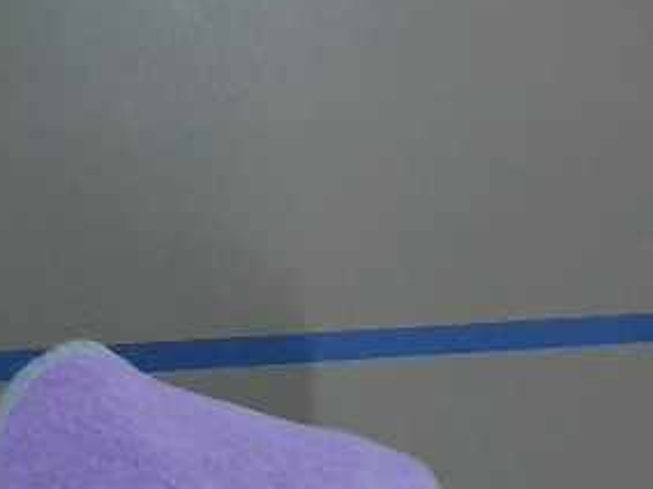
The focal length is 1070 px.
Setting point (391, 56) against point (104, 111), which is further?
point (391, 56)

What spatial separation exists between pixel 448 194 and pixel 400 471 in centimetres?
16.4

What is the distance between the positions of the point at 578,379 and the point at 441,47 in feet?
0.414

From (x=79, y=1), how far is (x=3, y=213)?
0.081 meters

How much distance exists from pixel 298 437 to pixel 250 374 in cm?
12.0

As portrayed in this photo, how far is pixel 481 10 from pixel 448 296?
10.6 centimetres

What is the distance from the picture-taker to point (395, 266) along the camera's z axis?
377 mm

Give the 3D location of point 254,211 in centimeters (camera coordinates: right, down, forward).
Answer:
(-2.5, -1.2, 37.0)

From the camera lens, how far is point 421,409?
0.370 metres

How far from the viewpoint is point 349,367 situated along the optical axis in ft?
1.205

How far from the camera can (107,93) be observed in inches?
14.46

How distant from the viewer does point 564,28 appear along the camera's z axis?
1.325ft

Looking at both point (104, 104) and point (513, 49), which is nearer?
point (104, 104)

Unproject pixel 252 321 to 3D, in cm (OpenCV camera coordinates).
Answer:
(-2.5, 2.6, 36.4)

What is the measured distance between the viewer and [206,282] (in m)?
0.363

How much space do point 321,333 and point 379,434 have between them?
0.129 feet

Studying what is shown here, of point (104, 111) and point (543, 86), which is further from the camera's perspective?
point (543, 86)

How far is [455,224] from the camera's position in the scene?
383 millimetres

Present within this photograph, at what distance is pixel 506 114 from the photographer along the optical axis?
394 millimetres

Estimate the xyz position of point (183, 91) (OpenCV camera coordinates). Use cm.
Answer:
(-5.0, -5.4, 37.3)

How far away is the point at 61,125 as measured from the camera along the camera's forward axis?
362 millimetres
